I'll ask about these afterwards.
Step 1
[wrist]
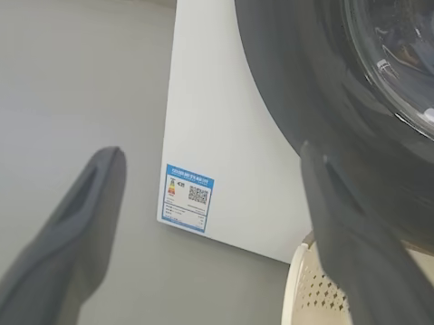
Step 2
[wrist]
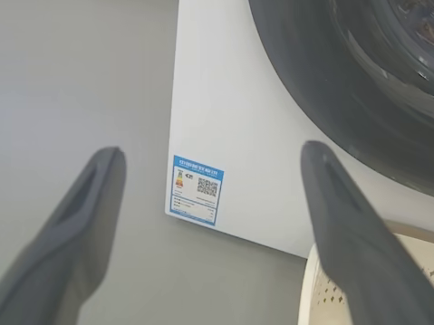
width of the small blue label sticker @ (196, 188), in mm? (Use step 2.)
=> 66 mm.
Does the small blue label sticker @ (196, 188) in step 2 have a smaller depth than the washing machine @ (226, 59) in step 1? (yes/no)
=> No.
